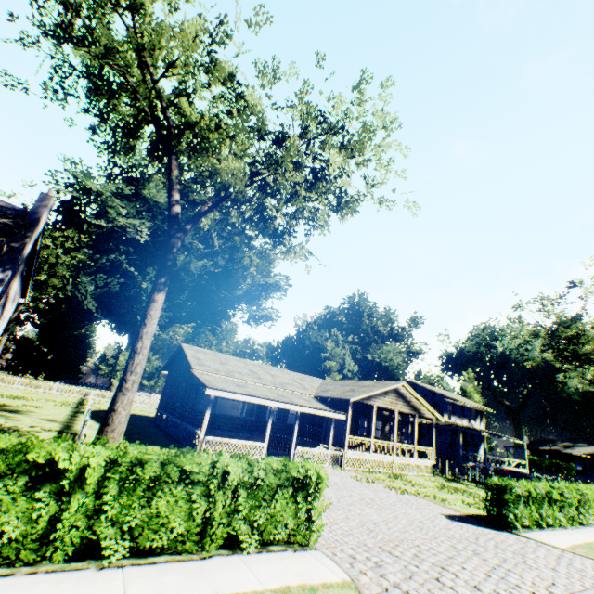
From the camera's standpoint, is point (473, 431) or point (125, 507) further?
point (473, 431)

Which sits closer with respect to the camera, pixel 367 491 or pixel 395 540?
pixel 395 540

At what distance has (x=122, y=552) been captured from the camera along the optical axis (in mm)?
5195

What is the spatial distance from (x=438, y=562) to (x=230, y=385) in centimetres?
1356

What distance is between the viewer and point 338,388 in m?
25.8

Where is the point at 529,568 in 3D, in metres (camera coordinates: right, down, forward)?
(6.57, 7.68, 8.40)

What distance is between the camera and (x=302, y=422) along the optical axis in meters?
24.7

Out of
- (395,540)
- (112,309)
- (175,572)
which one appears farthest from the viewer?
(112,309)

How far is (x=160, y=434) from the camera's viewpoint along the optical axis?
792 inches

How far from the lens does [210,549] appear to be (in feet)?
19.7

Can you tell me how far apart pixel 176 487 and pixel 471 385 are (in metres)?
77.4

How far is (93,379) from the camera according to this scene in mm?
79062

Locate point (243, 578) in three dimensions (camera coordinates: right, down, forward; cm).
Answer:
(-97, 510, 538)

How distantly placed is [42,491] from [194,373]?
1485 cm

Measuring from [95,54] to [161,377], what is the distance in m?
55.4

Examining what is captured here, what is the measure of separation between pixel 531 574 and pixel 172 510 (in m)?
9.59

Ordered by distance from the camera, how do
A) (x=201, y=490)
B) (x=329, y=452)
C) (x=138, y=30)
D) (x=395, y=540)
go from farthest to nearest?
1. (x=329, y=452)
2. (x=138, y=30)
3. (x=395, y=540)
4. (x=201, y=490)

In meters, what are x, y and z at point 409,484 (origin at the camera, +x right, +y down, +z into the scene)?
(7.05, 11.75, 18.56)

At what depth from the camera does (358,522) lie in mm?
9898

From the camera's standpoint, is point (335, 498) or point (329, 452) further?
point (329, 452)

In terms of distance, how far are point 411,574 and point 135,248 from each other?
47482mm

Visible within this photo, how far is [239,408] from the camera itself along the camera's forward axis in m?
32.2

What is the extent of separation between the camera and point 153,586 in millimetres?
4742
